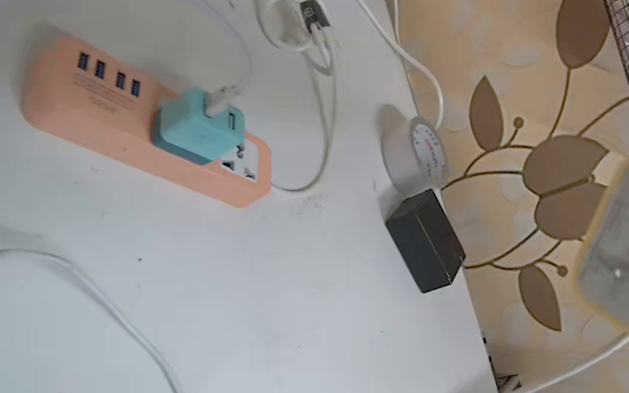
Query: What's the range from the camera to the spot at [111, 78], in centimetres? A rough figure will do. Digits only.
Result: 38
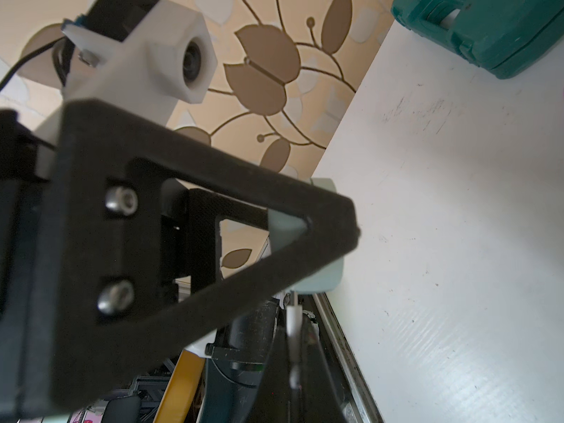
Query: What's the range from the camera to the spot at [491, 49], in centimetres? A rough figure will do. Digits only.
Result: 20
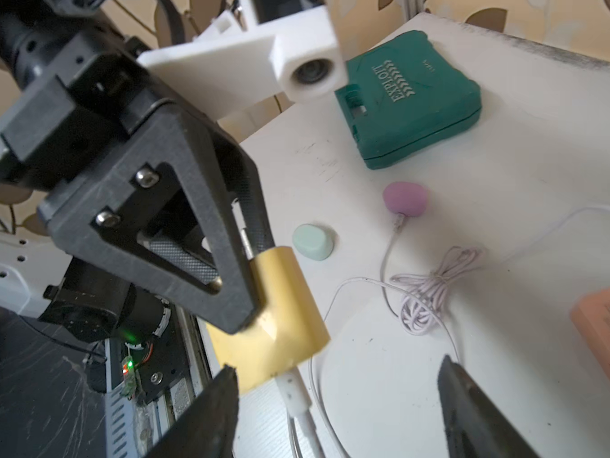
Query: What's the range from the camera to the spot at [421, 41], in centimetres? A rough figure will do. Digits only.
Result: 50
